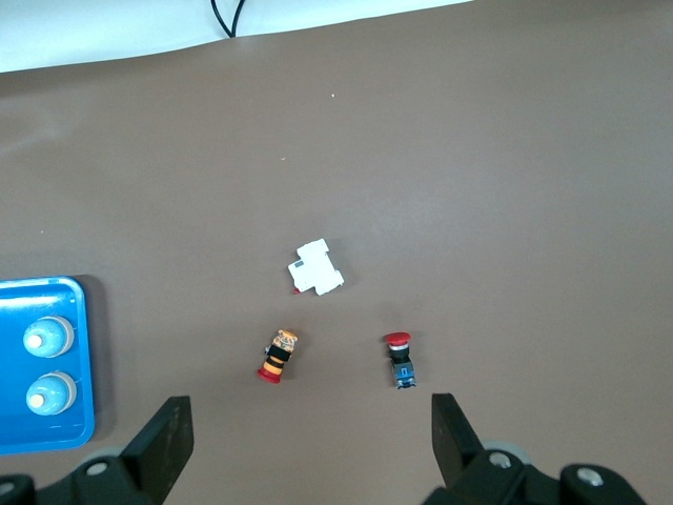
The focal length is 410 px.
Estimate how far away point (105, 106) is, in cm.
65.1
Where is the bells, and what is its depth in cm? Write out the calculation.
Position in the image: (48, 339)
Edges: (39, 318), (57, 355)
Span in the image = √((57 − 39)² + (355 − 318)²) = 41 px
Physical span ≈ 6.2 cm
Depth = focal length × physical span ÷ span in the image = 410 × 6.2 ÷ 41 = 62.0 cm
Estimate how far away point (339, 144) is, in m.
0.64
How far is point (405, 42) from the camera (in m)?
0.64
